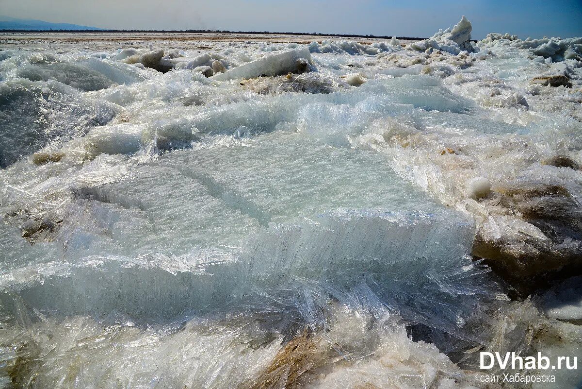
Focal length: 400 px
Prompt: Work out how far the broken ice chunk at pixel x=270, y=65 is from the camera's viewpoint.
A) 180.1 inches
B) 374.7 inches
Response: A)

